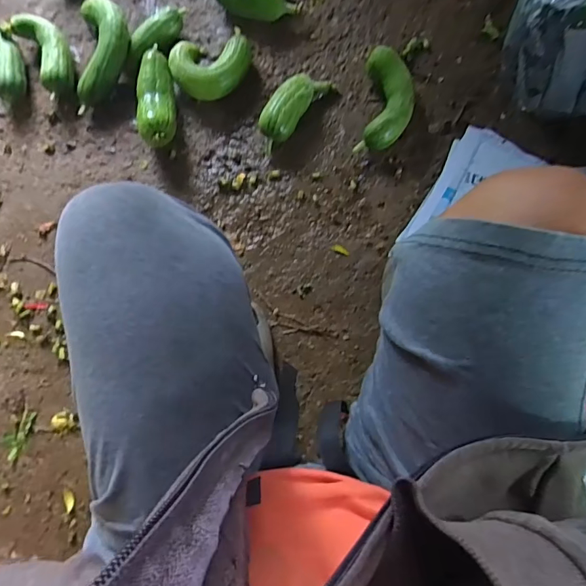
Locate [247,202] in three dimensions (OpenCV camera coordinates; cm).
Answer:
(-8.1, -16.1, 78.7)

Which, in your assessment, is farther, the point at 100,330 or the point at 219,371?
the point at 219,371

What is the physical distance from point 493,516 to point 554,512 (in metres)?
0.12

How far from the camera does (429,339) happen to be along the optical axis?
0.31m

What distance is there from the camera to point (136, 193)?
348mm

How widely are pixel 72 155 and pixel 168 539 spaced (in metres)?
0.86

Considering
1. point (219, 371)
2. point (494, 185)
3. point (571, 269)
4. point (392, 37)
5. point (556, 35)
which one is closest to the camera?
point (571, 269)

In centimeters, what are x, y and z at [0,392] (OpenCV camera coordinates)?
(-48.1, 16.5, 72.6)

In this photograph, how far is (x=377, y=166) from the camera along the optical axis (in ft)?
2.62

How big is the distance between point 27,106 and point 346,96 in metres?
0.60

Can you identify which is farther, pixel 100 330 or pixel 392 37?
pixel 392 37

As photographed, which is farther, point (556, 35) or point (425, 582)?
point (556, 35)

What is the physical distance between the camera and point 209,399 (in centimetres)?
37.2

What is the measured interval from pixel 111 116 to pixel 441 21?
2.170 ft

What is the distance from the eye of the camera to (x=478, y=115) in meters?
0.82

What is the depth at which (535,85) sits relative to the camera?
775 millimetres

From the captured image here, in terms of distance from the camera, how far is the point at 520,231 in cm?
26.5

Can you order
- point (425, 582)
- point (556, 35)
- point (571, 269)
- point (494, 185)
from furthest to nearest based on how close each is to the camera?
point (556, 35) > point (494, 185) > point (571, 269) > point (425, 582)

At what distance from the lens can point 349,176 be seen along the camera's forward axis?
800 mm

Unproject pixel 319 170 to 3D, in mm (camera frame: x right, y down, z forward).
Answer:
(48, -221, 799)

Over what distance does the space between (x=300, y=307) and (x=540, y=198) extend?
0.48 m

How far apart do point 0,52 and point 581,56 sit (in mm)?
992

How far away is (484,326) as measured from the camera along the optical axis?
28.2cm
